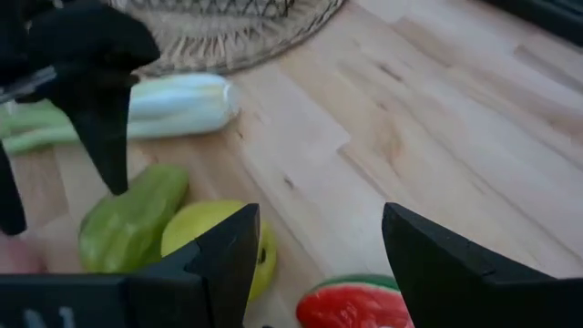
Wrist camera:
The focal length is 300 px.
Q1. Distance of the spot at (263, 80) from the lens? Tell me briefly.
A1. The distance from the camera to the spot at (263, 80) is 13.1 inches.

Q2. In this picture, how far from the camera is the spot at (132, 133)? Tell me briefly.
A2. The spot at (132, 133) lies at roughly 12.1 inches from the camera.

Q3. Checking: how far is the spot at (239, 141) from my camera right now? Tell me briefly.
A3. In this image, the depth of the spot at (239, 141) is roughly 11.7 inches.

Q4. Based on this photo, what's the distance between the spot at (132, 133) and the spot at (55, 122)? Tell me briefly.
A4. A string stretched from the spot at (132, 133) to the spot at (55, 122) would measure 3.6 inches.

